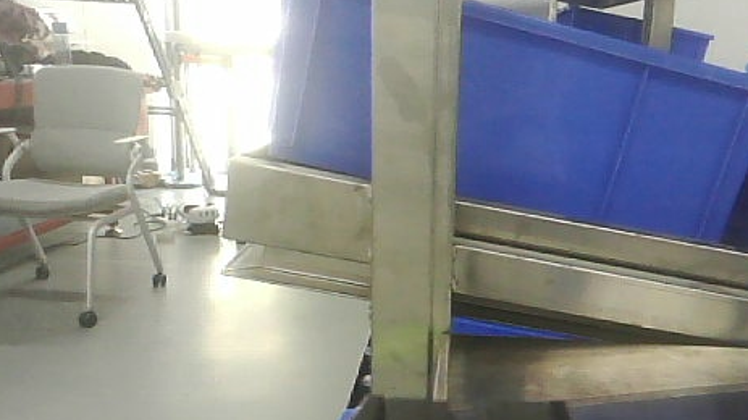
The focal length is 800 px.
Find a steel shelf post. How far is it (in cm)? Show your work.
Position in the image: (417, 155)
Edges: (374, 155), (455, 156)
Size in pixels = sqrt((455 - 374)**2 + (156 - 155)**2) = 81 px
Actual size ~ 6.1 cm
Depth = focal length * actual size / size in pixels = 800 * 6.1 / 81 = 60.2 cm
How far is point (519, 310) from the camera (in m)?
0.651
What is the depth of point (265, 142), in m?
0.706
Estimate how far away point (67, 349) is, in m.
2.246
